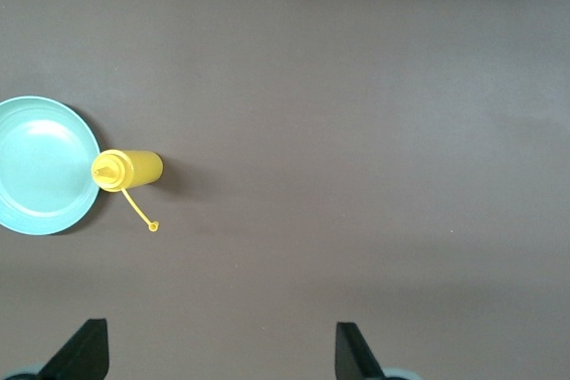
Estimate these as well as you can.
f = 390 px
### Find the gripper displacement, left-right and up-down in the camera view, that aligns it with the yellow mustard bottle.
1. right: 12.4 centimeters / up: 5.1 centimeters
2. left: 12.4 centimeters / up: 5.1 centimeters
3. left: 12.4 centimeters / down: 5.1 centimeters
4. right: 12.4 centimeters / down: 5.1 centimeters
2

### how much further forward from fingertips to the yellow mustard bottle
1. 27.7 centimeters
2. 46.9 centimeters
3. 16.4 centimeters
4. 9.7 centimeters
1

